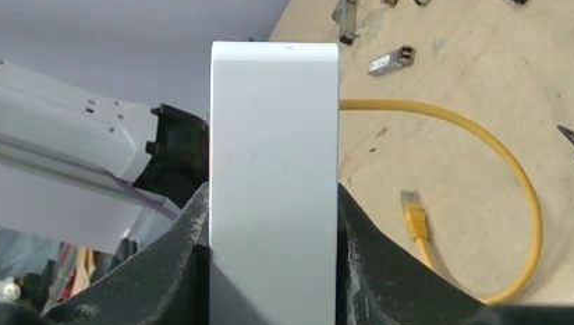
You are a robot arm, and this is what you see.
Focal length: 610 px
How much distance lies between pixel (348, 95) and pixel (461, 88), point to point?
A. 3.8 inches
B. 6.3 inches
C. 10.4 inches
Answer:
B
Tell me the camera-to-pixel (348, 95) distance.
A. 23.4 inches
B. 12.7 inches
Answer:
A
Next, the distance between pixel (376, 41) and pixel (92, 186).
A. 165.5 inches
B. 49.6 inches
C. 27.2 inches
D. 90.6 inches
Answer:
C
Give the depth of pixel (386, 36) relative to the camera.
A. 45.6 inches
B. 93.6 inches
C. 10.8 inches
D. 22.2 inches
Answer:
D
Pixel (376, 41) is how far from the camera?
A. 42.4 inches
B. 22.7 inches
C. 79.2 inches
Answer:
B
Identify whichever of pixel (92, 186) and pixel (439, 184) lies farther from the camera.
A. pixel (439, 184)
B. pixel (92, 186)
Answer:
B
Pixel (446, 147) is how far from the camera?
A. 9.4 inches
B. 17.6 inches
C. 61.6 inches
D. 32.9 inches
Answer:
B
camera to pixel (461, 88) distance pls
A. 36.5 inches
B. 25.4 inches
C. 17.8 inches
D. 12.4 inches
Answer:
C
